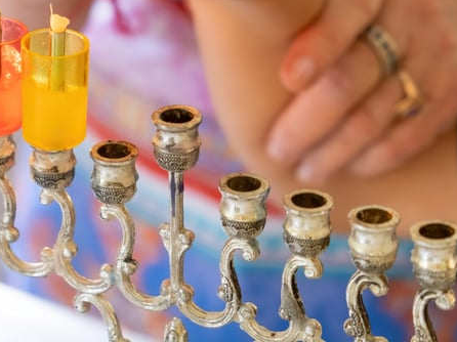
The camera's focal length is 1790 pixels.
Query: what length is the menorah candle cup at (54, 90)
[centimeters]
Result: 3.3
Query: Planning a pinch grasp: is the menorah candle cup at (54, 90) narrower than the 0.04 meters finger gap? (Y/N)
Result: Y.
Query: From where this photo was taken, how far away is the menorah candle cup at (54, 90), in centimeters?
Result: 49.1
